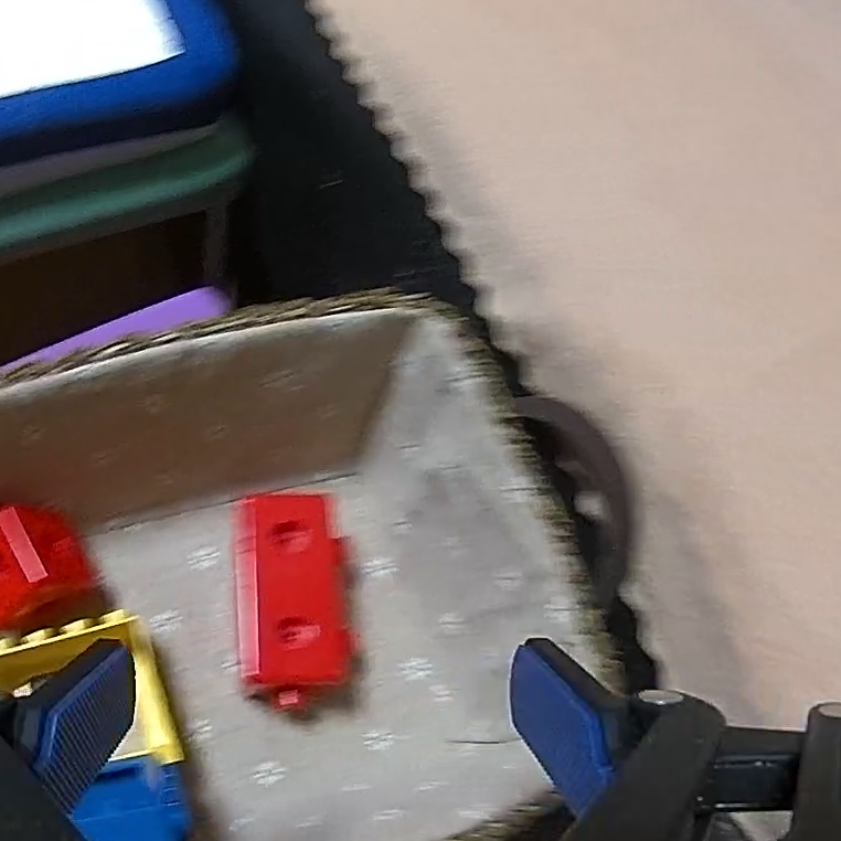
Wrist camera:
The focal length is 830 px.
Turn the image upside down: which of the smaller red block at (23, 566) or the blue block at (140, 820) would now appear higher?
Answer:
The blue block
If the camera image is displayed rotated a half-turn, which side, right or left, would the smaller red block at (23, 566) be on relative to the long red block at (295, 599)?
Answer:
Right
Starting at the long red block at (295, 599) and applying the offset to the blue block at (140, 820) twice, on which side of the blue block at (140, 820) do you land, left or right?
Answer:
Left
